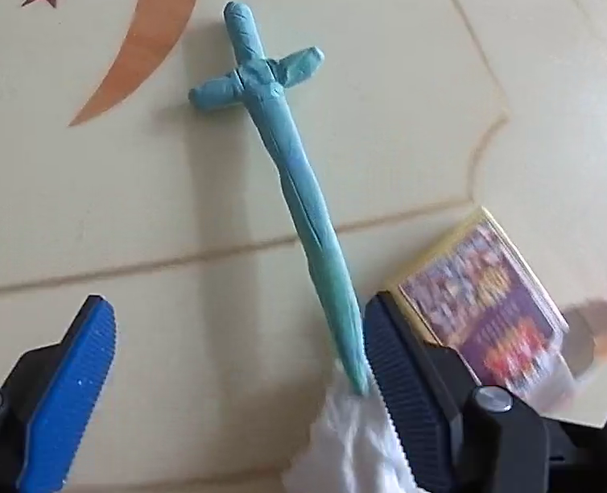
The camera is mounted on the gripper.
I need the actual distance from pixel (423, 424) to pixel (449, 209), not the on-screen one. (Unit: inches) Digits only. 6.4
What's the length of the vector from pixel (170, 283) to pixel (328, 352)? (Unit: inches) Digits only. 3.0
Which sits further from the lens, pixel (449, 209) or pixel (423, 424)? pixel (449, 209)
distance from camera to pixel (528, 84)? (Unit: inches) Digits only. 10.0
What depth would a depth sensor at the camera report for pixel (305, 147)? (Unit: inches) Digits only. 9.3
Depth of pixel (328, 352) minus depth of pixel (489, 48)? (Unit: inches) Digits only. -1.7
